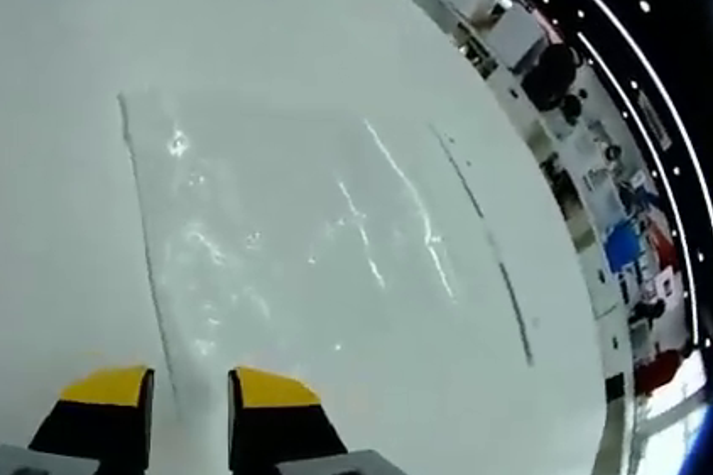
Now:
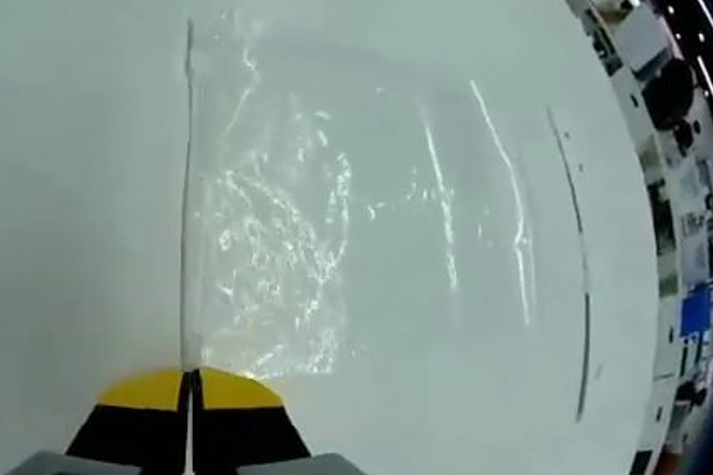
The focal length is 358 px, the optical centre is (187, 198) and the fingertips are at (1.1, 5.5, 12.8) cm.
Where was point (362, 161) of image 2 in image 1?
[283, 196]
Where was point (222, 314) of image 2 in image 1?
[197, 350]
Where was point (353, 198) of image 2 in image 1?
[282, 230]
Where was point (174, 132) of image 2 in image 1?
[124, 198]
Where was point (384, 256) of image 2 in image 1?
[318, 272]
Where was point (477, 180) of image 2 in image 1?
[380, 197]
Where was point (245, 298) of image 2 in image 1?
[214, 331]
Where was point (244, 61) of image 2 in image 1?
[175, 130]
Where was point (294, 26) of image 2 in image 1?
[205, 86]
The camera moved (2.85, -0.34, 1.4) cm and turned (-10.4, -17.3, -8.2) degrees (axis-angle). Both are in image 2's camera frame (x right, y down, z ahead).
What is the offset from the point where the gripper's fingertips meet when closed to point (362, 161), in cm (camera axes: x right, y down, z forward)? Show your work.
Match in image 1: (283, 196)
Lens distortion: too large to triangulate
Depth by eye ≈ 15.9 cm
Right of the camera ≈ 8.5 cm
Down from the camera ≈ -1.8 cm
Offset = (right, down, depth) - fingertips = (8.5, -1.8, 15.9) - (1.1, 5.5, 12.8) = (7.4, -7.3, 3.1) cm
Between the fingers? no
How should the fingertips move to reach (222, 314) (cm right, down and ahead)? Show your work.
Match in image 1: (197, 350)
Lens distortion: small
With the camera's turn undone = (197, 350) rotated by (10.4, 17.3, 8.2) degrees = (288, 290)
Parallax in x = 288 - 222 = 66 px
Pixels from centre = 288 - 187 = 101 px
Depth = (focal length × move right - pixels from centre × move ahead) / parallax = (358 × 2.85 - 101 × 1.4) / 66 = (1020.3 - 141.4) / 66 = 878.9 / 66 = 13.3 cm
Right of the camera ≈ 1.3 cm
Down from the camera ≈ 4.5 cm
Offset = (right, down, depth) - fingertips = (1.3, 4.5, 13.3) - (1.1, 5.5, 12.8) = (0.2, -1.0, 0.5) cm
Between the fingers? maybe
